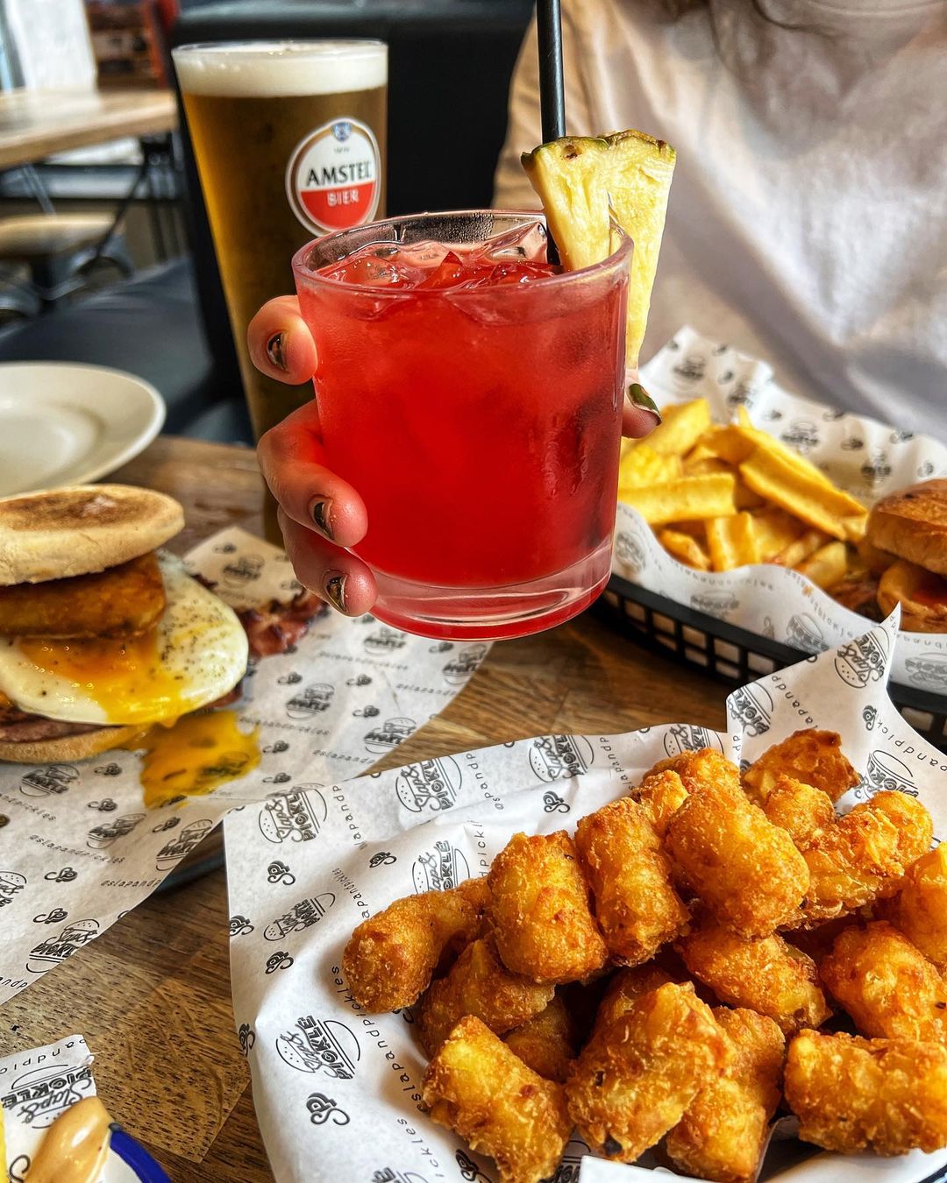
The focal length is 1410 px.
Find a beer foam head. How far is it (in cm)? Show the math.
Pixel: (281, 68)
Edge pixels: (176, 68), (388, 67)
Apparent size = sqrt((388 - 176)^2 + (68 - 67)^2) = 212 px
True size ≈ 7.4 cm
Depth = focal length * true size / apparent size = 1410 * 7.4 / 212 = 49.2 cm
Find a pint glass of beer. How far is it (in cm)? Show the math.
Pixel: (283, 168)
Edge pixels: (254, 431), (297, 44)
Apparent size = sqrt((297 - 254)^2 + (431 - 44)^2) = 389 px
True size ≈ 14.1 cm
Depth = focal length * true size / apparent size = 1410 * 14.1 / 389 = 51.1 cm
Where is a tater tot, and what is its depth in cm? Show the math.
Pixel: (644, 1071)
Edge pixels: (585, 1139), (703, 1004)
Apparent size = sqrt((703 - 585)^2 + (1139 - 1004)^2) = 179 px
True size ≈ 4.0 cm
Depth = focal length * true size / apparent size = 1410 * 4.0 / 179 = 31.5 cm
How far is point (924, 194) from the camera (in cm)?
60.1
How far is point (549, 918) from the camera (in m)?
0.333
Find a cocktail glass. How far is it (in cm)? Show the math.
Pixel: (473, 420)
Edge pixels: (431, 215), (513, 633)
Apparent size = sqrt((513 - 431)^2 + (633 - 215)^2) = 426 px
True size ≈ 10.4 cm
Depth = focal length * true size / apparent size = 1410 * 10.4 / 426 = 34.4 cm
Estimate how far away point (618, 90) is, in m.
0.660
